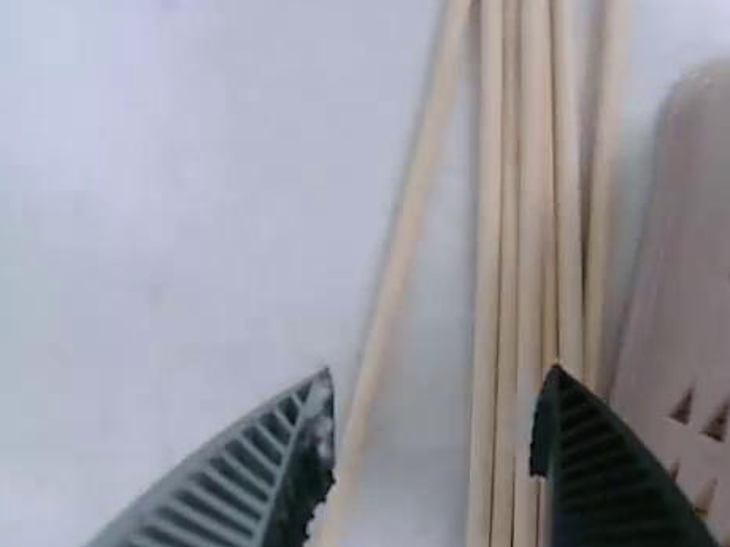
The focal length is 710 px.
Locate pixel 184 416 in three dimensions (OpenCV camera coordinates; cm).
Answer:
(-4.7, 3.7, 18.8)

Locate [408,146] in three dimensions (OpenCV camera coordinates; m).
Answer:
(0.011, -0.033, 0.186)

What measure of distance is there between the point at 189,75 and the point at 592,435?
0.14m

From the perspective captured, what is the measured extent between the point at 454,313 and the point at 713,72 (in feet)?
0.29

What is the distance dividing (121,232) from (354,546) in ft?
0.34

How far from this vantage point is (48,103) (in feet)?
0.64

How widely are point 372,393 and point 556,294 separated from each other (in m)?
0.05

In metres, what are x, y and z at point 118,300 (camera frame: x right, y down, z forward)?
(-0.065, 0.007, 0.190)

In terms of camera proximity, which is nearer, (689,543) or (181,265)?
(689,543)

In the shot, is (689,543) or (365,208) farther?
(365,208)

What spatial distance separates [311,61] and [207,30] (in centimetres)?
2.9

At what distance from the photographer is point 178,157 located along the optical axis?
0.19 metres

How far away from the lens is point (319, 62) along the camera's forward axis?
18.9 cm

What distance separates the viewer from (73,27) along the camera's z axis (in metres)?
0.20

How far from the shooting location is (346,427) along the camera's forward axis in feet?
0.61

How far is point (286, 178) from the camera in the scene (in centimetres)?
18.8

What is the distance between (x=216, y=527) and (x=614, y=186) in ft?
0.44

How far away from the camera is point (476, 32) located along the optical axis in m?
0.19

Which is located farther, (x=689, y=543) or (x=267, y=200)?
(x=267, y=200)

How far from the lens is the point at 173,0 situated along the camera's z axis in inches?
7.58

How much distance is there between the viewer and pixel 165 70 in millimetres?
192
